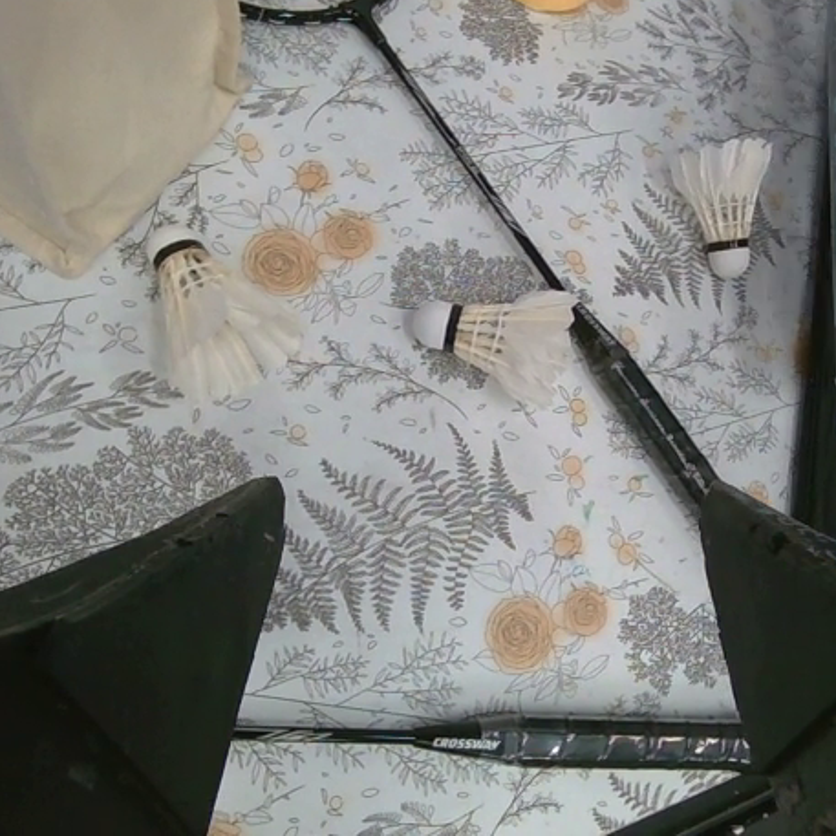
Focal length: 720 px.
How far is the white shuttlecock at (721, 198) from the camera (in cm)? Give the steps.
Physical span ≈ 8.4 cm
Endpoints: (721, 145), (721, 277)
Span in pixels = 277 - 145 = 132 px
Distance from the camera = focal length * physical span / span in pixels = 720 * 8.4 / 132 = 45.8 cm
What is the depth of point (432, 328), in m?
0.384
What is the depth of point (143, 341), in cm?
35.0
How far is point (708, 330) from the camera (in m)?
0.477
